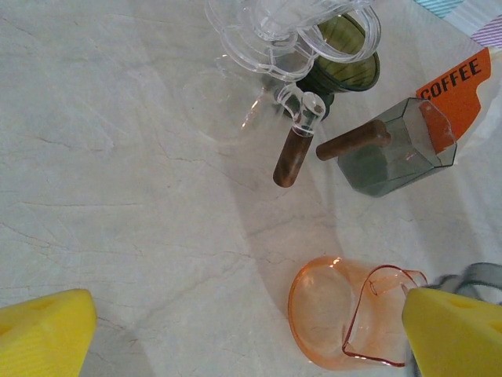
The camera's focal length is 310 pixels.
**If paint floods the photo upward from the bottom, does the orange cup at (x=345, y=322) stay clear of it longer than the wooden handle at (x=294, y=153)?**
No

**If the gripper must move away from the orange cup at (x=345, y=322), should it shift left or right in this view?**
Left

